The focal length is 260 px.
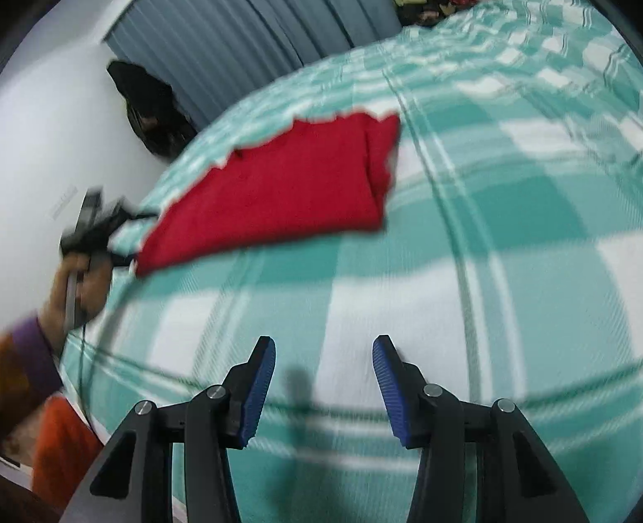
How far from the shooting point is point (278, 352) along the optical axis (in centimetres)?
13.6

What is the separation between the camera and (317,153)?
27.8cm

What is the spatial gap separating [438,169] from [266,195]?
17.3 cm

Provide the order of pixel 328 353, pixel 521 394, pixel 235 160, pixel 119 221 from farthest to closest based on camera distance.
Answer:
1. pixel 235 160
2. pixel 119 221
3. pixel 328 353
4. pixel 521 394

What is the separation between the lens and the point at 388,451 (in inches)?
3.21

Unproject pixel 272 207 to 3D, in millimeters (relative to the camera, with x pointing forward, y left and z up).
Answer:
(241, 47, 53)

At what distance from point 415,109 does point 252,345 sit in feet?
1.051

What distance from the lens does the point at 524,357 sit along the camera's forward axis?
78mm

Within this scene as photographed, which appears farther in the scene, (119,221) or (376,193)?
(119,221)

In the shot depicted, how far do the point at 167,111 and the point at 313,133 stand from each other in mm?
2442

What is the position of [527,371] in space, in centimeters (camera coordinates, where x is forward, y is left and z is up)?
(7.4, -8.7, -4.4)

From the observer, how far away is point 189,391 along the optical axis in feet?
0.464

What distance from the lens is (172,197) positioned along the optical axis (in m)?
0.531

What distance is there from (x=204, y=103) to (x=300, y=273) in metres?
2.763

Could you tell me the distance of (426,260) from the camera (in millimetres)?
135

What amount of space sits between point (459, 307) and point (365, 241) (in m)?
0.075

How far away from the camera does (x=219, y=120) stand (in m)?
1.177

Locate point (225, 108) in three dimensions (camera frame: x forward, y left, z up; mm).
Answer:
(2118, 958, 1558)

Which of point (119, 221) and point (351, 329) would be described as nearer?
point (351, 329)

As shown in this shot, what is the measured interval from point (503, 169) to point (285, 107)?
56.1 cm

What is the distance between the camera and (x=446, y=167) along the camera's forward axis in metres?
0.181

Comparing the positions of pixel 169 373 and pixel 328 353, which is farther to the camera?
pixel 169 373

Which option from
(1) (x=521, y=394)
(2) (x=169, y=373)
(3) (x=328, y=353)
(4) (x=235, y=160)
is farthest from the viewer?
(4) (x=235, y=160)
